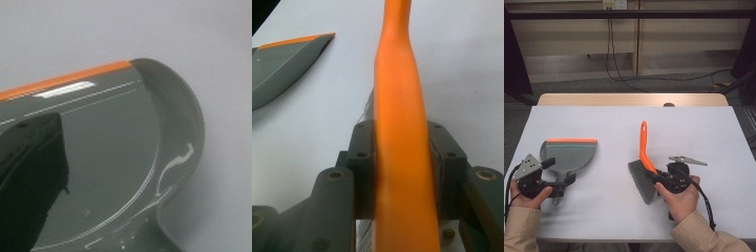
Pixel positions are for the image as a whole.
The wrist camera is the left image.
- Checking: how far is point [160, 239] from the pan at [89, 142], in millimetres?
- 87 mm
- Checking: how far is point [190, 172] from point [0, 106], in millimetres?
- 129 mm
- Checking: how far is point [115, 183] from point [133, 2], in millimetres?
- 249 mm
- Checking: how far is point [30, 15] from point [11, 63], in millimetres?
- 87 mm
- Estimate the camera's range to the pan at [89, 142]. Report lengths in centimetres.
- 20.4 cm
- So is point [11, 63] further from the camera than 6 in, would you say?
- Yes
